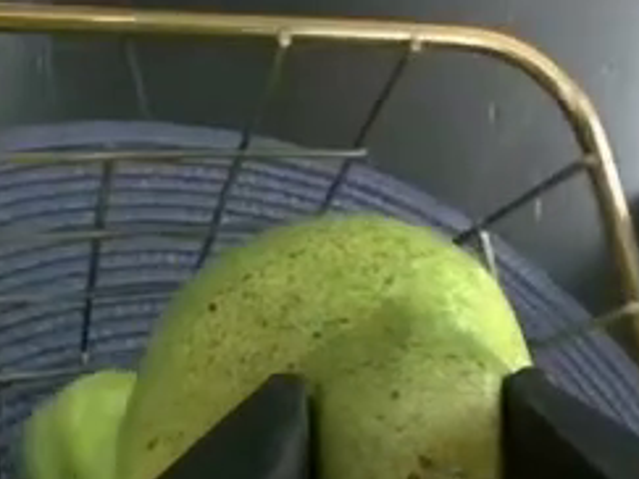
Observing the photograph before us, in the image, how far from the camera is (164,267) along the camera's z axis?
243 mm

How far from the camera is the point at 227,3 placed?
0.940ft

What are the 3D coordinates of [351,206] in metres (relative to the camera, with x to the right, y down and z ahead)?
(0.010, -0.010, 0.270)

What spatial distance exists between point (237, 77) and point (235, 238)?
5.7 centimetres

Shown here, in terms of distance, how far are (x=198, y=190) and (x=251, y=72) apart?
0.049 meters

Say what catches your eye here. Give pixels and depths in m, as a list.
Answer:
- pear (335, 425): 0.098 m

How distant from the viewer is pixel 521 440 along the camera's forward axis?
0.304 feet

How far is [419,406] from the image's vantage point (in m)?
0.097

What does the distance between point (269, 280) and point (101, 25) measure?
0.041 metres

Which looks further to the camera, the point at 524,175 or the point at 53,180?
the point at 524,175

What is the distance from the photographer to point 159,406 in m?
0.114

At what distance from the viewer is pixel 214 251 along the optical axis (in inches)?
9.78

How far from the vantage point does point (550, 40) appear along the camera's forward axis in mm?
329

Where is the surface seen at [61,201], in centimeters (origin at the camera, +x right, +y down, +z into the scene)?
(-7.2, -1.0, 24.1)

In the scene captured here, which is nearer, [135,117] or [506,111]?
[135,117]

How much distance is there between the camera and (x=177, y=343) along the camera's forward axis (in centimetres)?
11.6

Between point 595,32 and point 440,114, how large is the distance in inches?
3.40
